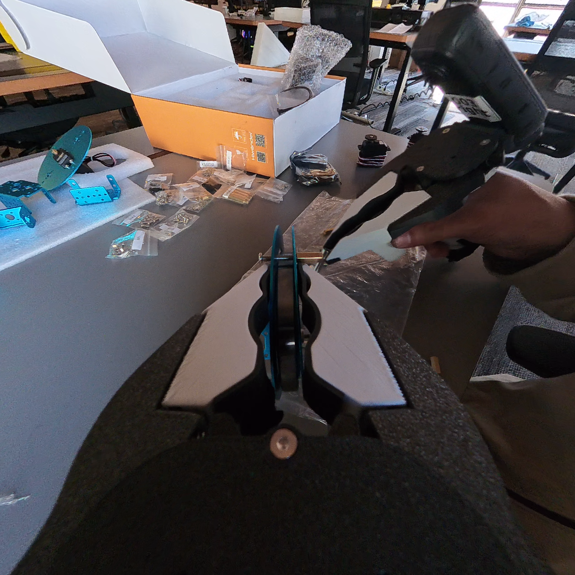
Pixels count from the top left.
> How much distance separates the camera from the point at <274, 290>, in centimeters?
Estimated at 11.9 cm.
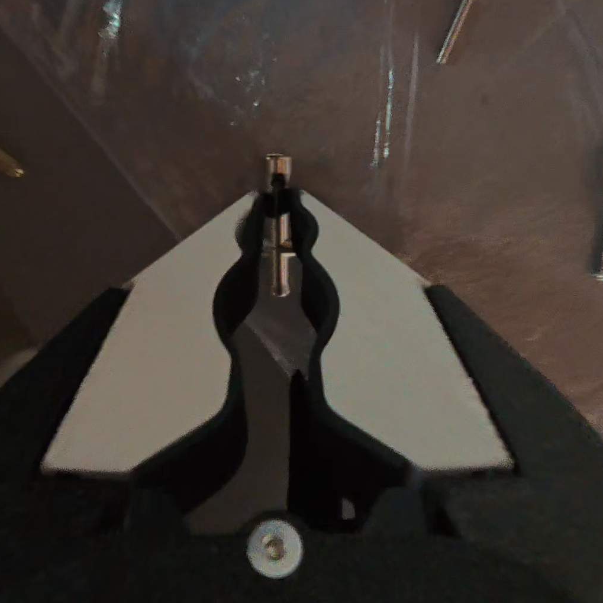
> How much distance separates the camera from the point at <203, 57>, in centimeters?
Estimated at 14.2 cm.
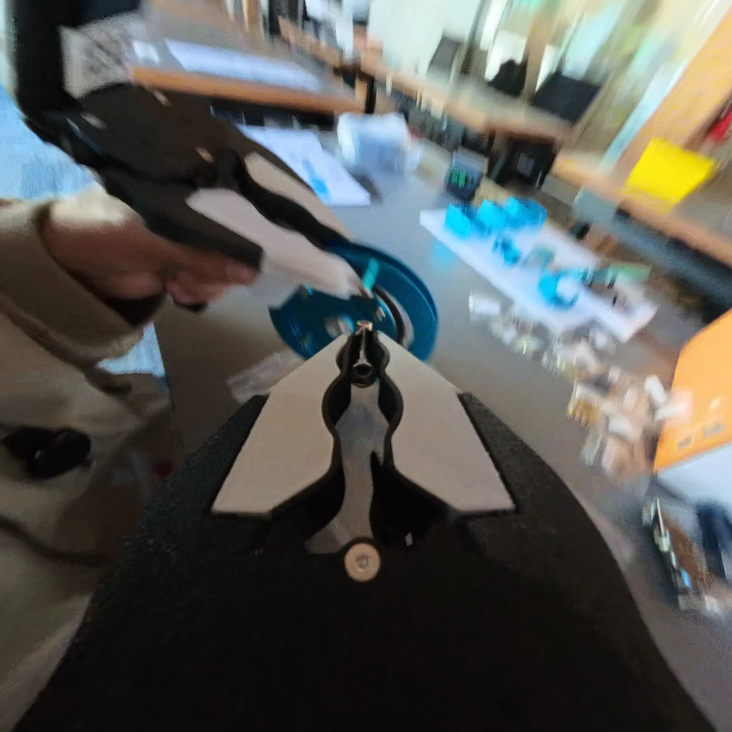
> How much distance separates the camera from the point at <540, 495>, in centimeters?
Estimated at 6.6 cm.
